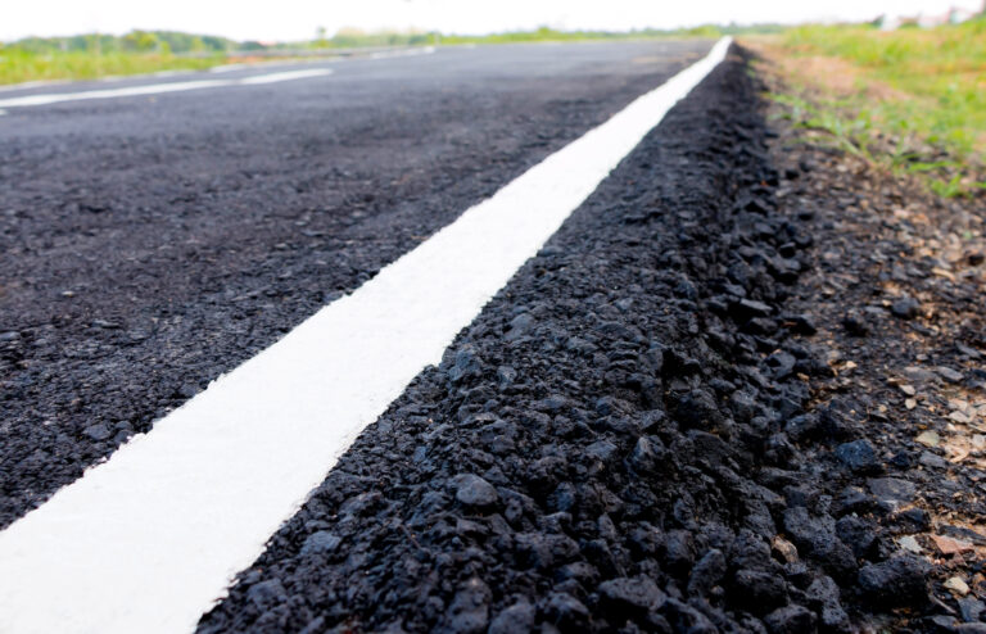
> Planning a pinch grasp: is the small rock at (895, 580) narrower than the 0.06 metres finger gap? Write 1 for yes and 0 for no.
1
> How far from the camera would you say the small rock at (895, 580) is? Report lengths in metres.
0.405
